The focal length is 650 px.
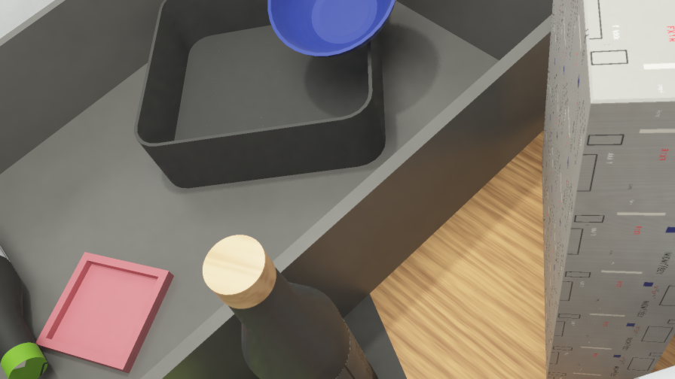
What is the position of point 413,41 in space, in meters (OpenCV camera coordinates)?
(0.078, -0.150, 0.656)

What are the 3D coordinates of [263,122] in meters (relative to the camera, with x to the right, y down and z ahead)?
(-0.073, -0.067, 0.640)

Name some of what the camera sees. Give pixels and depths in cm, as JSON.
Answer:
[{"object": "bottle", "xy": [282, 317], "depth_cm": 32.1}, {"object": "tray", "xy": [105, 311], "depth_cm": 56.4}, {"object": "bin", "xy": [251, 89], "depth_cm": 66.7}]

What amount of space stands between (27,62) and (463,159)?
0.438 meters

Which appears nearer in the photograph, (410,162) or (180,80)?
(410,162)

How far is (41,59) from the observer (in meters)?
0.645

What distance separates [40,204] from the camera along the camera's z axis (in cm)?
65.2

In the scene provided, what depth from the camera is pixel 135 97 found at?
0.704 meters

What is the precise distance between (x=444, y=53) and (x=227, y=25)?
0.243 meters

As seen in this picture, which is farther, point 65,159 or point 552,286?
point 65,159

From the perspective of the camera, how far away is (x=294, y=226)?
570 millimetres

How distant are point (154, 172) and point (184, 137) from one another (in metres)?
0.046

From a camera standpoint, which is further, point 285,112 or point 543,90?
point 285,112

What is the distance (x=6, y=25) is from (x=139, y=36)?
0.190 meters

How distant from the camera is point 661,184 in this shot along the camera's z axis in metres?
0.233

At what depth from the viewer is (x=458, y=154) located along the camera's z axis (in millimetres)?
486

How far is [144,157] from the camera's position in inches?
25.75

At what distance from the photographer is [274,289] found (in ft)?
1.005
